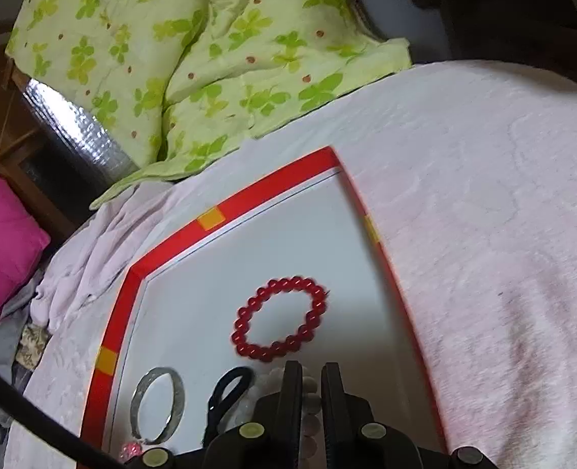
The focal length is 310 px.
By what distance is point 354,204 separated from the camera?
0.239 m

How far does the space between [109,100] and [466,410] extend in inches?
38.98

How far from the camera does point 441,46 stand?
75.6 cm

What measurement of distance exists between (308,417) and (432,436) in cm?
5.5

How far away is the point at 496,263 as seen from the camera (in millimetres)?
151

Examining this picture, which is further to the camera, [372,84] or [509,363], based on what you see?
[372,84]

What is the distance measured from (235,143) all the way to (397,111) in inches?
12.50

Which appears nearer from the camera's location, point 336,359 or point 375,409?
point 375,409

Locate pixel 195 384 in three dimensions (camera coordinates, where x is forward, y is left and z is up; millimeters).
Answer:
(188, 65, -100)

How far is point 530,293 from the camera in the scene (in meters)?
0.127

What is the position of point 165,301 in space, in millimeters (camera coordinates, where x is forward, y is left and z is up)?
(286, 122, -62)

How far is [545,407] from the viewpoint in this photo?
0.083 meters

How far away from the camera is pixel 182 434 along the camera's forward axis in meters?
0.163

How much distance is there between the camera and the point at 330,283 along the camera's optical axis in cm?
19.3

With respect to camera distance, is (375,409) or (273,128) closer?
(375,409)

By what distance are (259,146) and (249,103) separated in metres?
0.213

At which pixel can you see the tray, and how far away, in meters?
[211, 218], 0.312 meters

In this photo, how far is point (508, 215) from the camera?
0.549 feet

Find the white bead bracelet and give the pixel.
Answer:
(310, 399)
